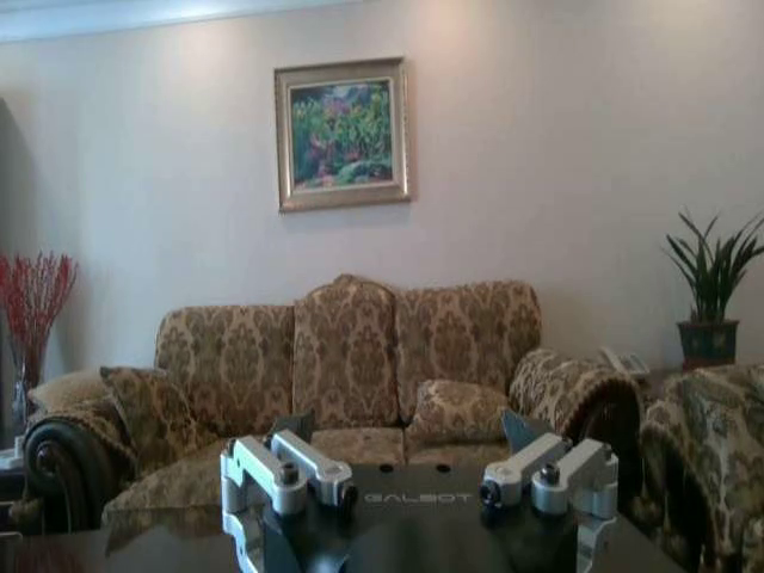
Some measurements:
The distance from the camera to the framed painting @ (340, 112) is 2.32 meters.
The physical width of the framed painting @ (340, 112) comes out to 0.77 meters.
